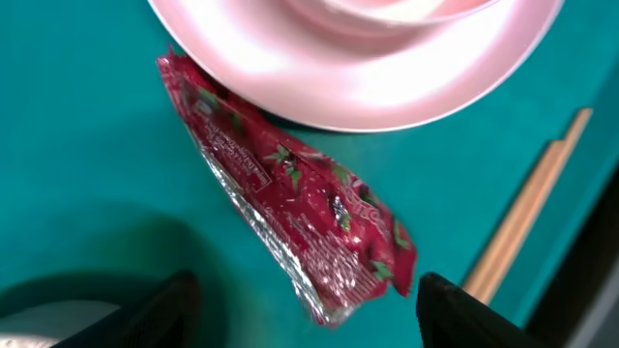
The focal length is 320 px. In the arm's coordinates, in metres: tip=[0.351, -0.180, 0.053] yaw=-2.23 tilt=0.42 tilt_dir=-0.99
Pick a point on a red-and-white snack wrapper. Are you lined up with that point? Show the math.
Red-and-white snack wrapper: pixel (301, 227)
Where the gripper would land: (298, 257)
Error right in the picture ≈ 0.001 m
Error up in the picture ≈ 0.012 m
Picture right, in the arm's axes = (cos(yaw), sin(yaw)) = (cos(-2.23), sin(-2.23)) = (-0.612, -0.790)
Picture up, in the arm's axes = (-sin(yaw), cos(yaw)) = (0.790, -0.612)
Move = error right · picture right + error up · picture up = 0.001 · (-0.612, -0.790) + 0.012 · (0.790, -0.612) = (0.009, -0.008) m
Goal = tip + move = (0.351, -0.180) + (0.009, -0.008) = (0.360, -0.188) m
Distance to move = √(0.009² + (-0.008)²) = 0.012 m
Lined up (within 0.02 m)? 0.012 < 0.02, so yes
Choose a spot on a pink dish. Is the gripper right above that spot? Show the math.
Pink dish: pixel (368, 78)
Where the gripper would land: (298, 257)
Error right in the picture ≈ 0.033 m
Error up in the picture ≈ 0.074 m
Picture right, in the arm's axes = (cos(yaw), sin(yaw)) = (cos(-2.23), sin(-2.23)) = (-0.612, -0.790)
Picture up, in the arm's axes = (-sin(yaw), cos(yaw)) = (0.790, -0.612)
Move = error right · picture right + error up · picture up = 0.033 · (-0.612, -0.790) + 0.074 · (0.790, -0.612) = (0.038, -0.071) m
Goal = tip + move = (0.351, -0.180) + (0.038, -0.071) = (0.389, -0.251) m
Distance to move = √(0.038² + (-0.071)²) = 0.081 m
Lined up (within 0.02 m)? 0.081 ≥ 0.02, so no
